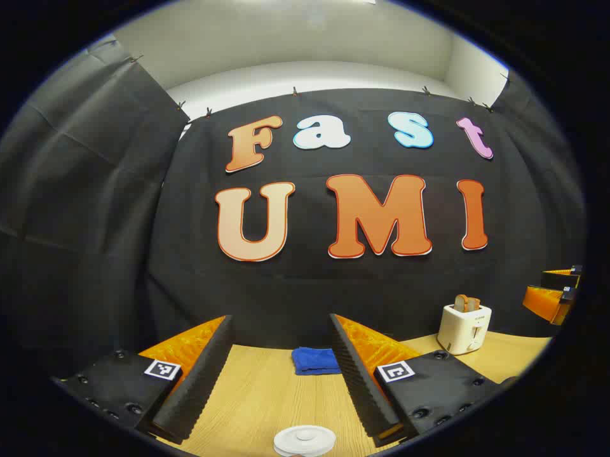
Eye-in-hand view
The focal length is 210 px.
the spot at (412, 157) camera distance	714 mm
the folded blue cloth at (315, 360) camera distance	510 mm
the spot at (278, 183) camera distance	784 mm
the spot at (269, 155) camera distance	837 mm
